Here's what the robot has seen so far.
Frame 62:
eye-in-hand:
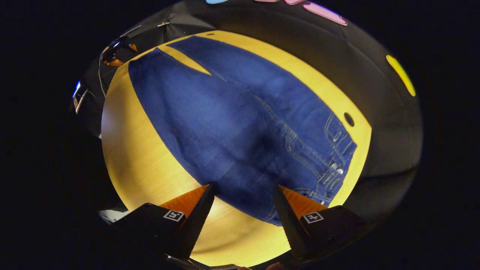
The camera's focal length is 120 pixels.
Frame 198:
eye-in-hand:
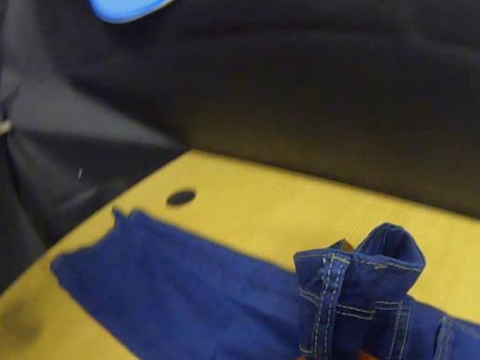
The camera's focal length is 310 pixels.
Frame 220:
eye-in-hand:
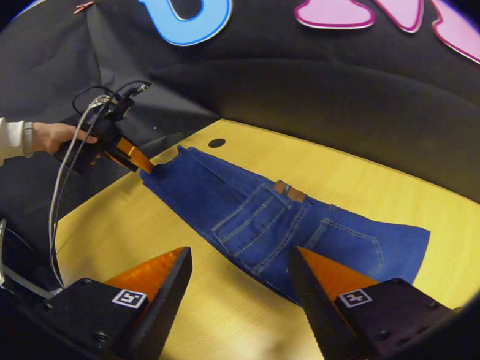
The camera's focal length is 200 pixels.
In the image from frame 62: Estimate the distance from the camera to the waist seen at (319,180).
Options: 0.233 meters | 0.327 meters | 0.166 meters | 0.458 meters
0.166 meters
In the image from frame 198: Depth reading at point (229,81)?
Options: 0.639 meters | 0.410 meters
0.410 meters
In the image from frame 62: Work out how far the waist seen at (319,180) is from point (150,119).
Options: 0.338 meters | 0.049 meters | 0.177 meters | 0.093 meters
0.338 meters
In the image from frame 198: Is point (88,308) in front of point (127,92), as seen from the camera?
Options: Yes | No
Yes
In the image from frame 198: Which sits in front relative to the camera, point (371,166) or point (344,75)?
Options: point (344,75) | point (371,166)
point (344,75)
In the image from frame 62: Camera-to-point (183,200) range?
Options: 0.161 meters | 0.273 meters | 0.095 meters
0.095 meters
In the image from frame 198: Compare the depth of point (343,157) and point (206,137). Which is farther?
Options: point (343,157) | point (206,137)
point (206,137)
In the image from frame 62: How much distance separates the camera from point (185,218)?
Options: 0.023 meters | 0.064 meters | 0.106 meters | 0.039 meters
0.064 meters
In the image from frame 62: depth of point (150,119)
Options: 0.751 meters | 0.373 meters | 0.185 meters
0.185 meters
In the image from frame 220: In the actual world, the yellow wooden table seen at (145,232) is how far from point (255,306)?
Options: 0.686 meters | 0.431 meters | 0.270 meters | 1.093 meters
0.270 meters
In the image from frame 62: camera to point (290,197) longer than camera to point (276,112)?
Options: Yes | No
No
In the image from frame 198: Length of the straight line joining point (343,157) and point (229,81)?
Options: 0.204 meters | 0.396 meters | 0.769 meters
0.204 meters
